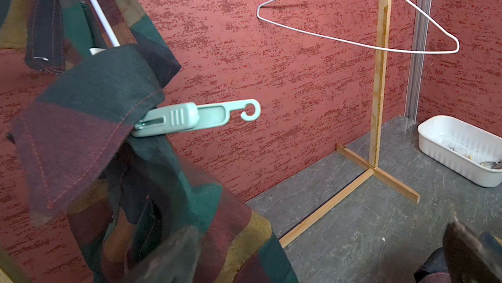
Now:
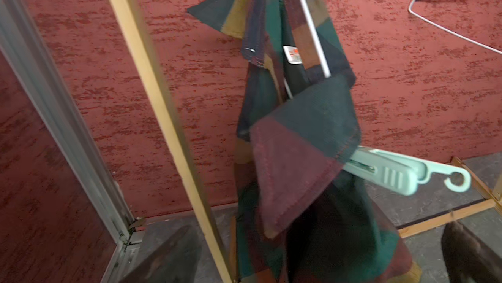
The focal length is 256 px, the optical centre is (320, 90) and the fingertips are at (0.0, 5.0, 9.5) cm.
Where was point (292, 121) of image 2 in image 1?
[65, 96]
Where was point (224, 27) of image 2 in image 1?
out of view
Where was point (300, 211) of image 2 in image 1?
[84, 186]
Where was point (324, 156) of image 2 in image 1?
[107, 122]
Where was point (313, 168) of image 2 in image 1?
[95, 139]
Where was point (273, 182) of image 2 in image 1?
[45, 168]
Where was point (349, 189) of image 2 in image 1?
[156, 155]
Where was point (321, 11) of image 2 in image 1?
[136, 10]
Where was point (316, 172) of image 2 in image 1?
[100, 141]
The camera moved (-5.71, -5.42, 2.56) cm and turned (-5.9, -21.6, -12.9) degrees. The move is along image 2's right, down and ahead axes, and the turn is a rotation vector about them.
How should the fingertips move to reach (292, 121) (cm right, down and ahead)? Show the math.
Match in image 1: (65, 96)
Lens distortion: small
Corrected for the turn = (65, 96) rotated by (5.9, 21.6, 12.9) degrees = (214, 36)
Shift in y = 36 - 121 = -85 px
Pixels from centre = 36 - 90 = -54 px
Depth = (focal length * move down - pixels from centre * move ahead) / shift = (256 * (-5.42) - (-54) * 2.56) / (-85) = (-1387.52 - (-138.24)) / (-85) = -1249.28 / (-85) = 14.7 cm
Right of the camera: about -1.6 cm
Down from the camera: about 1.6 cm
From the fingertips = (right, down, depth) - fingertips = (-1.6, 1.6, 14.7) - (0.0, 5.0, 9.5) = (-1.6, -3.4, 5.2) cm
Would the fingertips close on that exact spot? no
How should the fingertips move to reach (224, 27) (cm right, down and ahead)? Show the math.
Match in image 1: out of view, so can't triangulate
Estimated depth: about 25.8 cm
Right of the camera: about -9.6 cm
Down from the camera: about -6.0 cm
From the fingertips = (right, down, depth) - fingertips = (-9.6, -6.0, 25.8) - (0.0, 5.0, 9.5) = (-9.6, -11.0, 16.3) cm
Would the fingertips close on that exact spot? no
